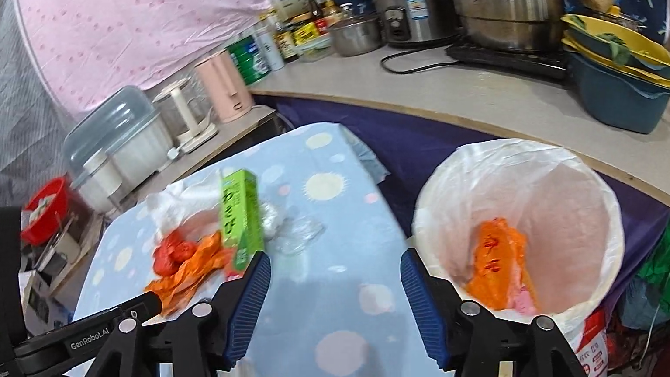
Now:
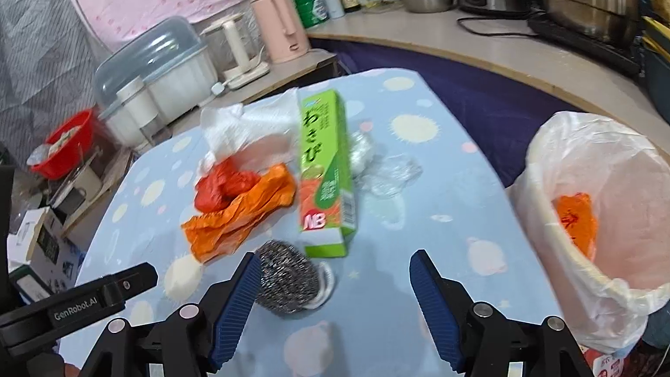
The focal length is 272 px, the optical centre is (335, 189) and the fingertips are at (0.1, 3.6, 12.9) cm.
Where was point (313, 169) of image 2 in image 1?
[230, 239]
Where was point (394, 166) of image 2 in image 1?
[301, 227]
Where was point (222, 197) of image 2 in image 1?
[173, 263]
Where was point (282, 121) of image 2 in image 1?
[212, 196]
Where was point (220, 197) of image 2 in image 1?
[171, 264]
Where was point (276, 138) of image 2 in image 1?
[207, 212]
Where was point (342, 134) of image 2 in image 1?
[252, 207]
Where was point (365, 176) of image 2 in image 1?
[278, 238]
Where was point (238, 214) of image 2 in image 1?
[184, 277]
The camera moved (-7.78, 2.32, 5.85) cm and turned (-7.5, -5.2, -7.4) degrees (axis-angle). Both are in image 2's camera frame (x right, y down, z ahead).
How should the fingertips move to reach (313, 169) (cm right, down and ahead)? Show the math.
In image 1: (230, 239)
Lens distortion: too large to triangulate
Estimated depth ≈ 25.1 cm
Right of the camera = (x - centre x) × depth / focal length = (313 - 335) × 25.1 / 272 = -2.0 cm
Down from the camera = (y - centre y) × depth / focal length = (169 - 189) × 25.1 / 272 = -1.8 cm
From the fingertips = (right, down, depth) - fingertips = (-2.0, -1.8, 25.1) - (0.1, 3.6, 12.9) = (-2.1, -5.4, 12.2) cm
Between the fingers? no
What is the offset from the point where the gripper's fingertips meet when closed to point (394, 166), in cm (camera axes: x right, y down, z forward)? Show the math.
In image 1: (301, 227)
Lens distortion: small
Without the rotation = (301, 227) rotated by (7.5, 5.2, 7.4) degrees = (324, 188)
Disparity in x = 324 - 394 = -70 px
Pixels from centre = 324 - 335 = -11 px
Depth = (focal length × move right - pixels from centre × move ahead) / disparity = (272 × (-7.78) - (-11) × 5.85) / (-70) = (-2116.16 - (-64.35)) / (-70) = -2051.81 / (-70) = 29.3 cm
Right of the camera = (x - centre x) × depth / focal length = (394 - 335) × 29.3 / 272 = 6.4 cm
Down from the camera = (y - centre y) × depth / focal length = (166 - 189) × 29.3 / 272 = -2.5 cm
From the fingertips = (right, down, depth) - fingertips = (6.4, -2.5, 29.3) - (0.1, 3.6, 12.9) = (6.3, -6.1, 16.4) cm
Between the fingers? no
